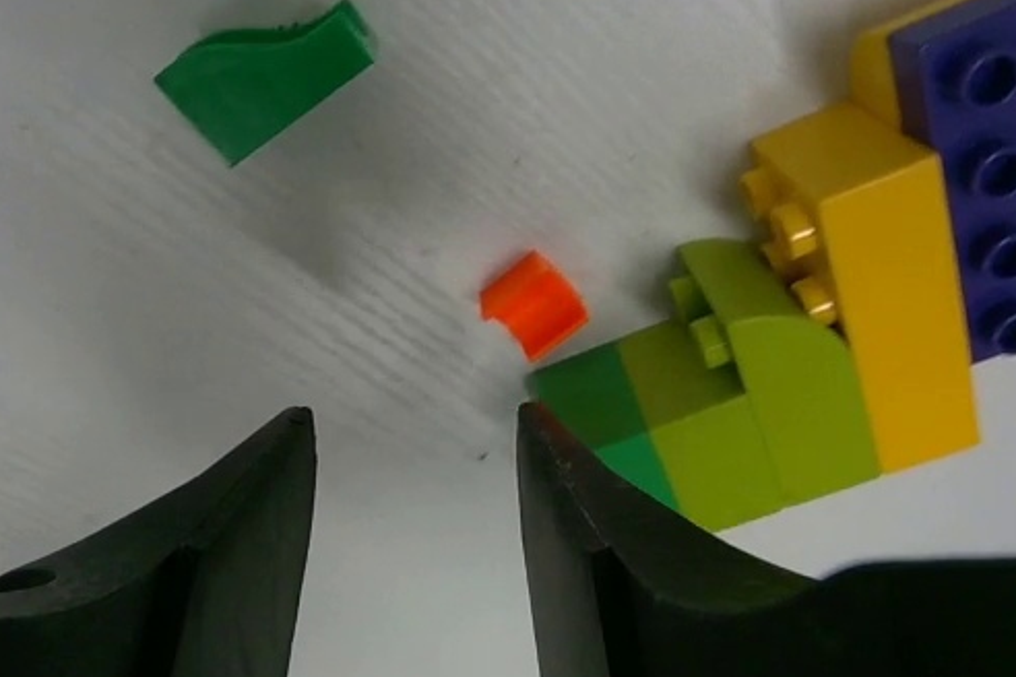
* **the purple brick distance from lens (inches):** 4.7
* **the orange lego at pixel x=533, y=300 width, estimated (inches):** 0.7
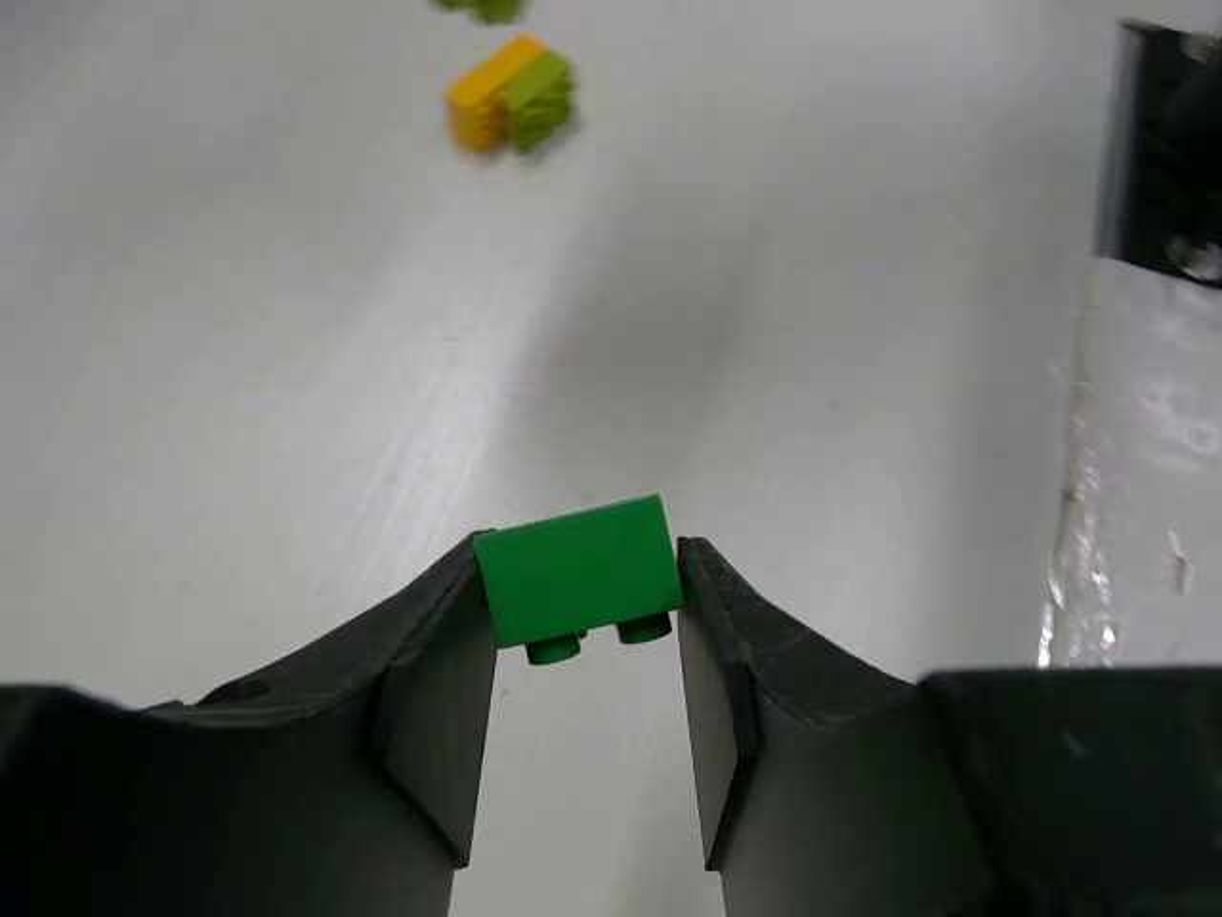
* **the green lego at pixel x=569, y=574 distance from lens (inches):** 5.0
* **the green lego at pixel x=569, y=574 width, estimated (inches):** 0.8
